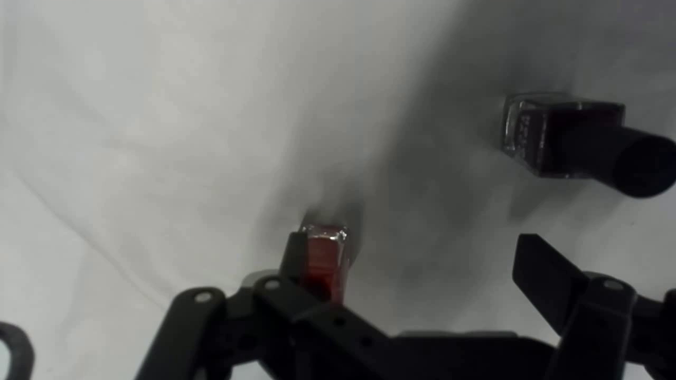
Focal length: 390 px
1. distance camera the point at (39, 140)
Around 20.1 cm.
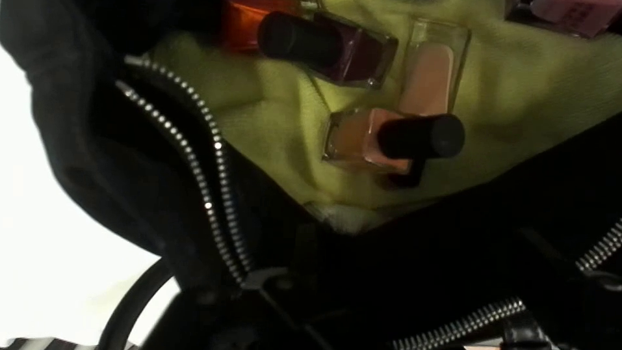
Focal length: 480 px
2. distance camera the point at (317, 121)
Around 23.7 cm.
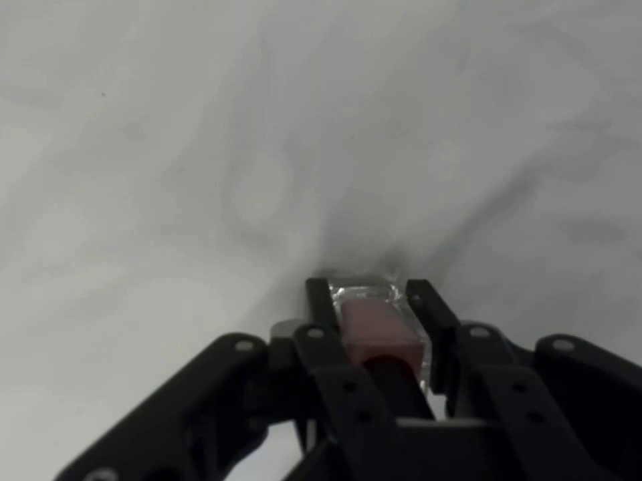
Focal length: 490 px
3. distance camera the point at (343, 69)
Around 16.2 cm.
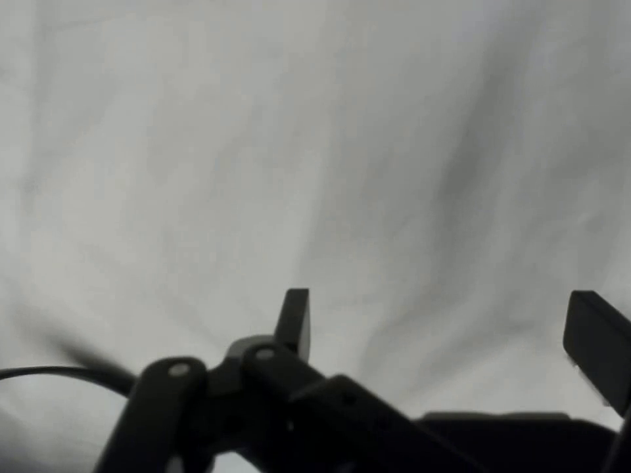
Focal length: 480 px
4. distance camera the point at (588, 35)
Around 21.0 cm.
